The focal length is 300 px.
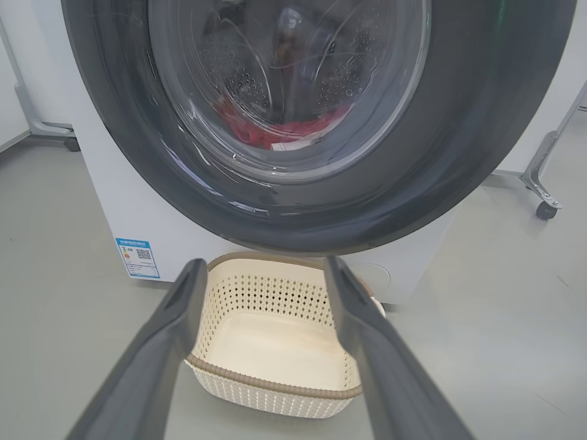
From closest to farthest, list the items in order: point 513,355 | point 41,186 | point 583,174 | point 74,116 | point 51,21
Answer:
point 51,21 < point 74,116 < point 513,355 < point 41,186 < point 583,174

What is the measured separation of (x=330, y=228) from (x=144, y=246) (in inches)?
14.45

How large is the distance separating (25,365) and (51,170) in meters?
0.755

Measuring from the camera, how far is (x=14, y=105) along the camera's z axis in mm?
926

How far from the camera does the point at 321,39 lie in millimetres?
406

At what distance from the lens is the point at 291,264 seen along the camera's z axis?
0.534 meters

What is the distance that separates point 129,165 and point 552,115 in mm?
1227

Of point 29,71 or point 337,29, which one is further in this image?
point 29,71

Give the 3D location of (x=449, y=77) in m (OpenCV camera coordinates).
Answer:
(0.167, -0.153, 0.342)

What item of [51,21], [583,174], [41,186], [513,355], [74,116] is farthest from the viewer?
[583,174]

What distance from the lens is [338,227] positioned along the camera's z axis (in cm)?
39.9

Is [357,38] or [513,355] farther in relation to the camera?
[513,355]

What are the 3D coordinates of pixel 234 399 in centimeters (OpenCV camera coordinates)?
(-8.5, 26.4, 41.7)

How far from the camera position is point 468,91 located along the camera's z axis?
1.108 feet

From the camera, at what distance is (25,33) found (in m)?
0.847

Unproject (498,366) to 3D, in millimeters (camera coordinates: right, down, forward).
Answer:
(388, 279, 584)

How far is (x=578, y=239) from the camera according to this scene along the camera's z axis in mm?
989

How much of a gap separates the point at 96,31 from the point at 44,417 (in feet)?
1.804

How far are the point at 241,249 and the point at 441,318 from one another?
0.453m

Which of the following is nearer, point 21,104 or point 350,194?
point 350,194

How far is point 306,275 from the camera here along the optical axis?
544 millimetres

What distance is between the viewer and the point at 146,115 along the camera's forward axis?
0.384m

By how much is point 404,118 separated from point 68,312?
0.679 m
